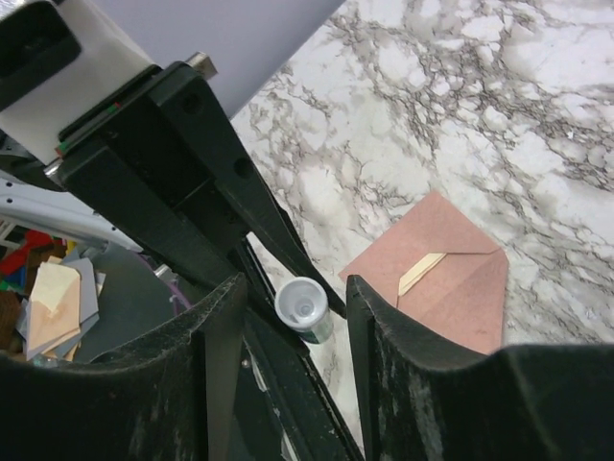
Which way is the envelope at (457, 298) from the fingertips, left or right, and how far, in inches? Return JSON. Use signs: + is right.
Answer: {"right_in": 6.6}
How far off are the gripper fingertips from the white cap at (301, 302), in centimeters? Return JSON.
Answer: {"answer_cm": 0.8}
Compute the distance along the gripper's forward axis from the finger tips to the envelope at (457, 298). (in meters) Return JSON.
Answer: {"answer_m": 0.129}
